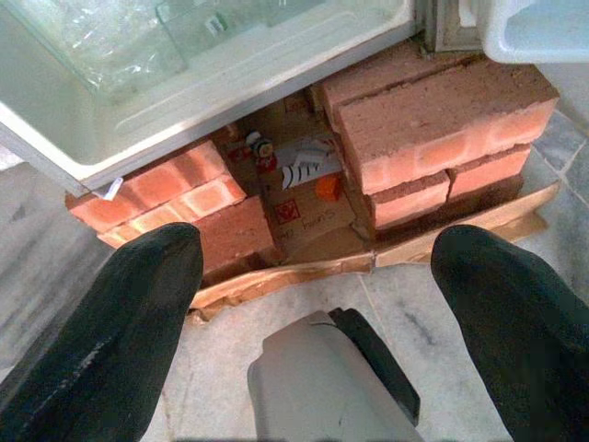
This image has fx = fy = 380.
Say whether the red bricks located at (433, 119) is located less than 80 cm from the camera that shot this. Yes.
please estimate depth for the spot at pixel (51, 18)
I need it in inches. Approximately 14.9 in.
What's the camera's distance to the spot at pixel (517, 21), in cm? Approximately 24.8 cm.
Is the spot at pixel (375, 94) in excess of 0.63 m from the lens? No.
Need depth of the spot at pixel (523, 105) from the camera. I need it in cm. Approximately 36.0 cm.
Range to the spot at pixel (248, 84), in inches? Approximately 15.5 in.
